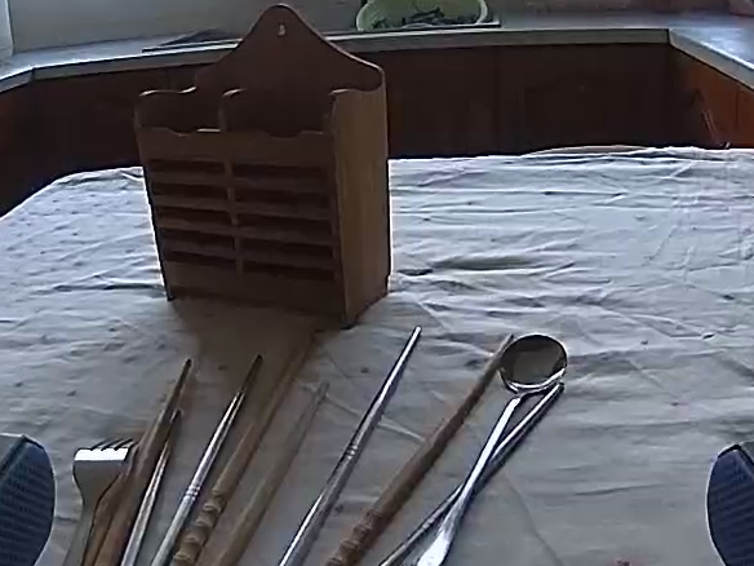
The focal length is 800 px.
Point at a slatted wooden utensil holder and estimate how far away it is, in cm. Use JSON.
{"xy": [262, 162], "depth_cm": 46.1}
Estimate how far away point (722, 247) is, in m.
0.54
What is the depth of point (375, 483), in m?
0.32
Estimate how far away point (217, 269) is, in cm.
50.3
